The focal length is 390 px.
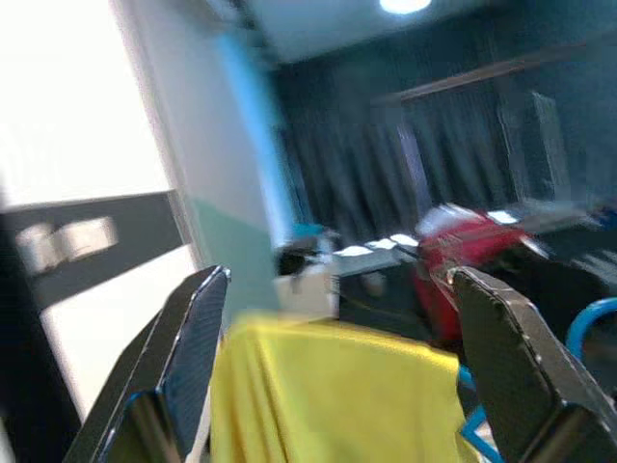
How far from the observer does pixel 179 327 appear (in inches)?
3.09

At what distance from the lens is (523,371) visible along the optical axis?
74 millimetres

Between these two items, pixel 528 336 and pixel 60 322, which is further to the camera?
pixel 60 322

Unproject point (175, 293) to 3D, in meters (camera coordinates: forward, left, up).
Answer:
(0.095, 0.033, -0.016)

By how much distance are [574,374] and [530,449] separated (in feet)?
0.057

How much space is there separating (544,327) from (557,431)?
0.019 meters

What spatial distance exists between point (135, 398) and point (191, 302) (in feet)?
0.080

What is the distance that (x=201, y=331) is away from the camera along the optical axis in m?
0.085

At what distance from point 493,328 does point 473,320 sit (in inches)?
0.40

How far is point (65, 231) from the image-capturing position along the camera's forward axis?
856mm

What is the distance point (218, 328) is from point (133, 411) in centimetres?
3.3

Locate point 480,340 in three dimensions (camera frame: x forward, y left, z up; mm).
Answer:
(91, -39, -26)

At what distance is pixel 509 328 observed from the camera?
0.079 meters

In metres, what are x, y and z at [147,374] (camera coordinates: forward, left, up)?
(0.069, 0.029, -0.026)

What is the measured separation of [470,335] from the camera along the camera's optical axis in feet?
0.316

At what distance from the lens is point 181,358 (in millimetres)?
75

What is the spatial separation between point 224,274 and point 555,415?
8.3 cm

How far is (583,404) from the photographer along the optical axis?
0.064 meters

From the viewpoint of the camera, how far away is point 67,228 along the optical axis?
34.00 inches
